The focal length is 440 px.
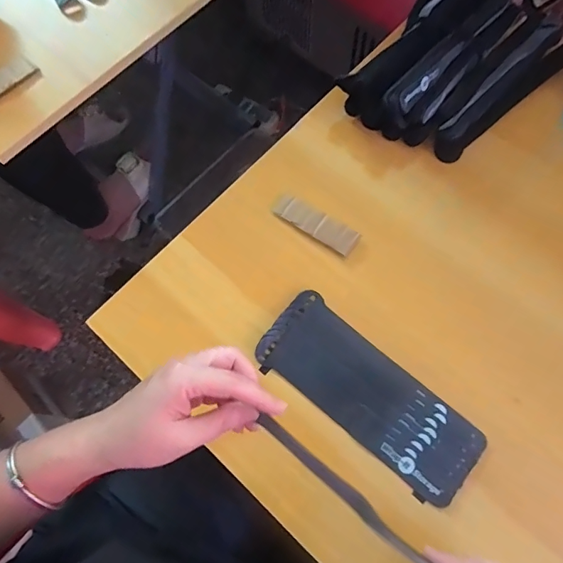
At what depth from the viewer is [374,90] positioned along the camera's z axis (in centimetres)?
44.4

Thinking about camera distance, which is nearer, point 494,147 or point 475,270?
point 475,270

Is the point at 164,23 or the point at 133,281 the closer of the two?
the point at 133,281

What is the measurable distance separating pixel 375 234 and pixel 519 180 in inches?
6.54

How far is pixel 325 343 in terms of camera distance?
15.62 inches

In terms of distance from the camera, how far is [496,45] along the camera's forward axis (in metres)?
0.494

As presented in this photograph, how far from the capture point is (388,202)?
461mm

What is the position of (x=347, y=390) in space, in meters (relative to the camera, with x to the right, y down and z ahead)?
(0.058, 0.096, 0.384)

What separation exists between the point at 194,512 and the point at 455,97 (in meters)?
0.498

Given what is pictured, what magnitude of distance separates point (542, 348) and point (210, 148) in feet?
3.077

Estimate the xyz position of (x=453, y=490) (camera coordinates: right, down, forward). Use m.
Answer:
(0.138, 0.168, 0.351)

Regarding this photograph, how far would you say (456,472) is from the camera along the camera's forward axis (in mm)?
354

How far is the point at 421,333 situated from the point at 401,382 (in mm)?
50

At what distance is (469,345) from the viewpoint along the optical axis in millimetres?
397

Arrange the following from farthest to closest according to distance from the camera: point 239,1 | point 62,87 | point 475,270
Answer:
point 239,1
point 62,87
point 475,270

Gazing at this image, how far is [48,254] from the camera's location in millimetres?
973

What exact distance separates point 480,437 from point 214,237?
30.0 cm

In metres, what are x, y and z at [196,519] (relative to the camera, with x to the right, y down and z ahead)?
(-0.081, 0.228, 0.417)

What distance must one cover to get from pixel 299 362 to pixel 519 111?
0.383m

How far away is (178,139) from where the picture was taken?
1.081m

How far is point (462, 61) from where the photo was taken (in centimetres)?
47.2

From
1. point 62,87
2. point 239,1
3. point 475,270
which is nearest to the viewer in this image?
point 475,270
